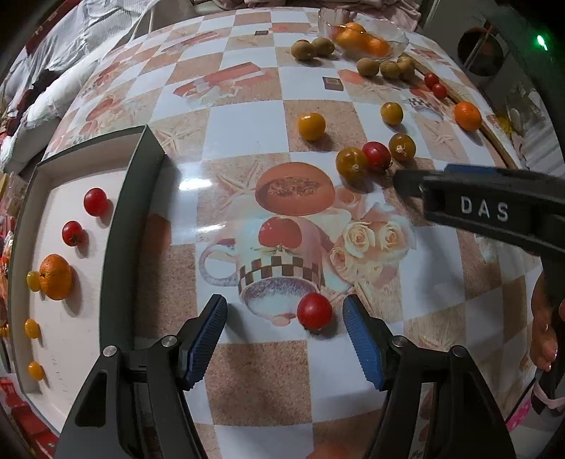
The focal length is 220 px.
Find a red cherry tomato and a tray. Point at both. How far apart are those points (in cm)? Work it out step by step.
Red cherry tomato: at (313, 311), depth ≈ 10.9 cm
Tray: at (117, 226), depth ≈ 10.1 cm
Offset across the image ≈ 12.3 cm
Depth offset = 10.9 - 10.1 = 0.8 cm
Total distance = sqrt(offset across the image^2 + depth offset^2) = sqrt(12.3^2 + 0.8^2) = 12.3 cm
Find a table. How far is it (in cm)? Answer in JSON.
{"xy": [247, 117], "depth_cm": 15.9}
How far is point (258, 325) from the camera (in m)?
0.121
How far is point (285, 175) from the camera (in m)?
0.145
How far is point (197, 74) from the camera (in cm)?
18.0
